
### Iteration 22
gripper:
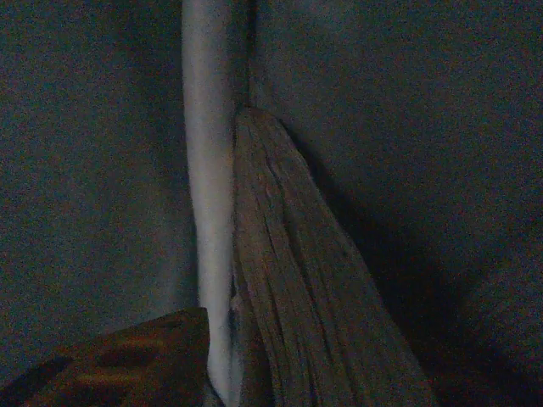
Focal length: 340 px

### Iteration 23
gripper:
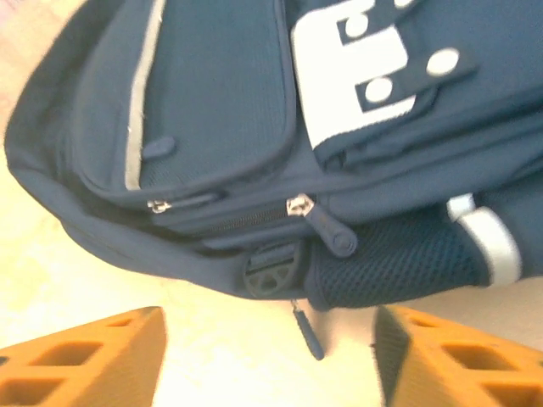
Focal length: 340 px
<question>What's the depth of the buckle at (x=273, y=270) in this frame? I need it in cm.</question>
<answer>Roughly 15.9 cm from the viewpoint.</answer>
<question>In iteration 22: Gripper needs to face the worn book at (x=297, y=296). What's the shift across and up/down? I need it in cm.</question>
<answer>0.5 cm right and 2.4 cm up in the gripper's frame.</answer>
